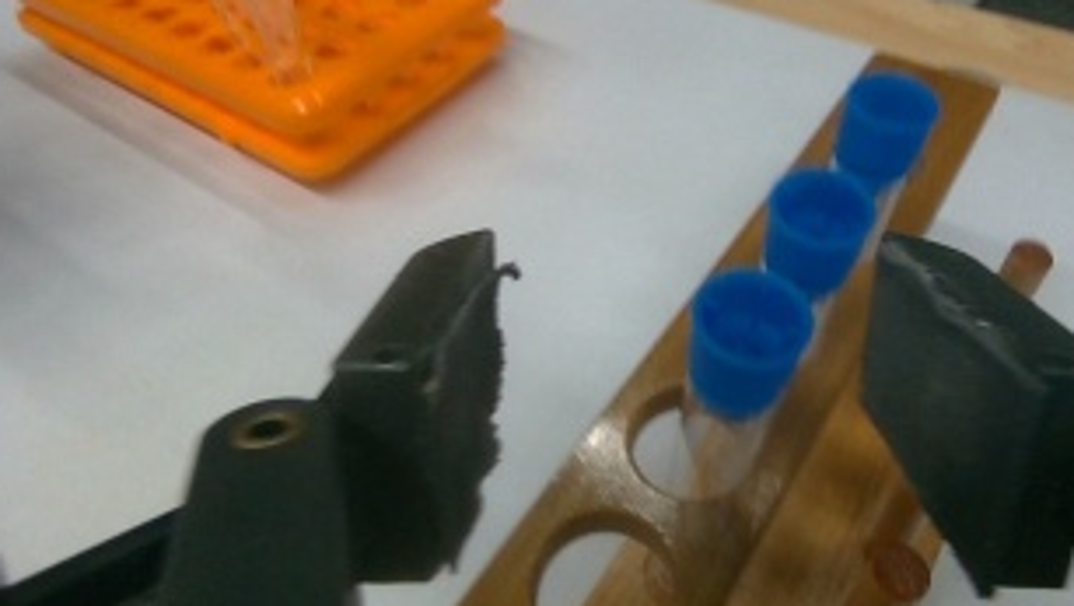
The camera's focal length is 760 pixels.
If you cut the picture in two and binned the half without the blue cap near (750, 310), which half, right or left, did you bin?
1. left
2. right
1.

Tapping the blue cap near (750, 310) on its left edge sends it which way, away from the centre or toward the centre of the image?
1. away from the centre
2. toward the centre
1.

